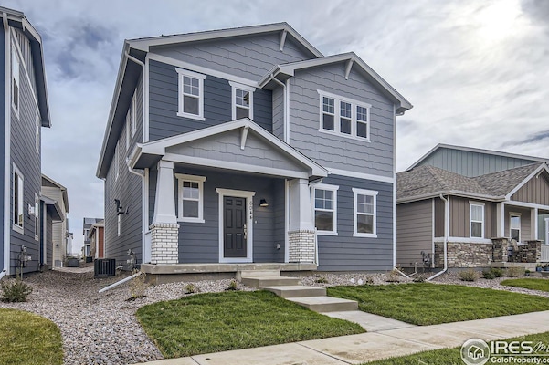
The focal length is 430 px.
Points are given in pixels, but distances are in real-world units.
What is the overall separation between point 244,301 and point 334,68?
8789mm

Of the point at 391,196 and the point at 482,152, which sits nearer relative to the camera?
the point at 391,196

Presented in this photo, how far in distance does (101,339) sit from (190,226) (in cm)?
601

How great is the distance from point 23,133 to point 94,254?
32.8 metres

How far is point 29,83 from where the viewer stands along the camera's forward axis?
1430 centimetres

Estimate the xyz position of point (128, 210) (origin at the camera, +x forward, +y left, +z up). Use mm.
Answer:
(14716, 4933, -939)

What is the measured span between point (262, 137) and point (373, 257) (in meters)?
6.05

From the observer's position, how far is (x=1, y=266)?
978 centimetres

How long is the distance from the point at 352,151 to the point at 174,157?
6.41 m

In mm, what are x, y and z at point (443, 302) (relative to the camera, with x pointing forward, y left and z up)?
(9241, -3614, -2568)

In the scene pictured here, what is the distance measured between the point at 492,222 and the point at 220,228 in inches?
454

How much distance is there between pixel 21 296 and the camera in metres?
7.96

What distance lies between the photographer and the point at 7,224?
9.97 meters

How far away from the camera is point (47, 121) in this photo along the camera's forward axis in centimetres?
1969

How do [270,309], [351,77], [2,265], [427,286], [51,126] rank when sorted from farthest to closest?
[51,126], [351,77], [427,286], [2,265], [270,309]

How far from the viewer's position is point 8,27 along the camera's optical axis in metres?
10.2

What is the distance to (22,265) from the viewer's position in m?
11.1

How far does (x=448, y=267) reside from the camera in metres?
15.7

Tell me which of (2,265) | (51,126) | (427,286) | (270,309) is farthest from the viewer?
(51,126)

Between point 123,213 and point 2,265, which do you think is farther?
point 123,213

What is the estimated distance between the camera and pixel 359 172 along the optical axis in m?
14.2

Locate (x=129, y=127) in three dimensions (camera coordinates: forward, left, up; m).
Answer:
(14.50, 4.84, 1.84)

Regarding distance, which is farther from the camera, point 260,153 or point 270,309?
point 260,153
